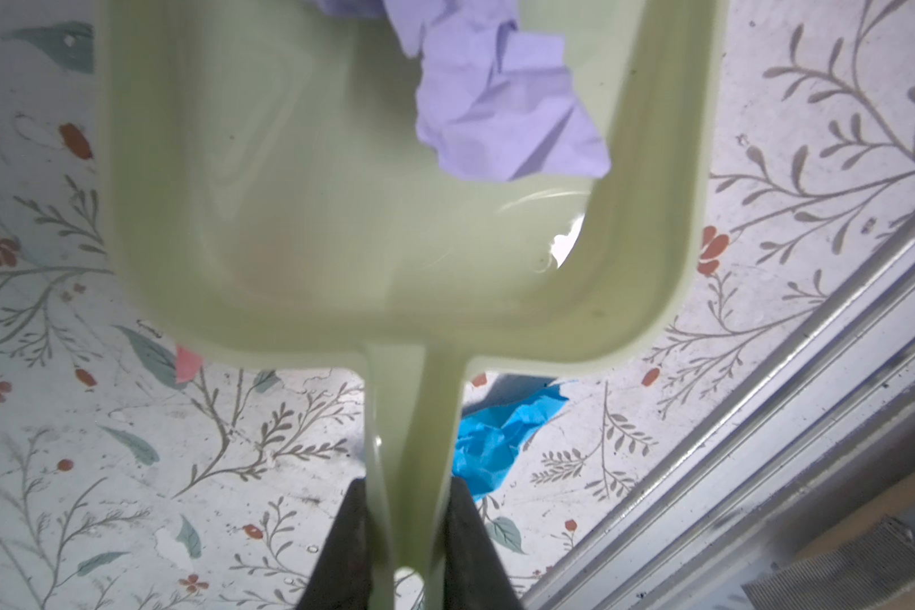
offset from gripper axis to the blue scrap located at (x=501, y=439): 4 cm to the right, 3 cm down
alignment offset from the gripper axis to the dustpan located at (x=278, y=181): 3 cm to the left, 7 cm up
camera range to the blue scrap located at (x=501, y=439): 15 cm
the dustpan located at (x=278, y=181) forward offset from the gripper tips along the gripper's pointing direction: 4 cm
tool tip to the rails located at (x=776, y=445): 19 cm
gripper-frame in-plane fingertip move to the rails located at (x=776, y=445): 17 cm to the right, 5 cm down
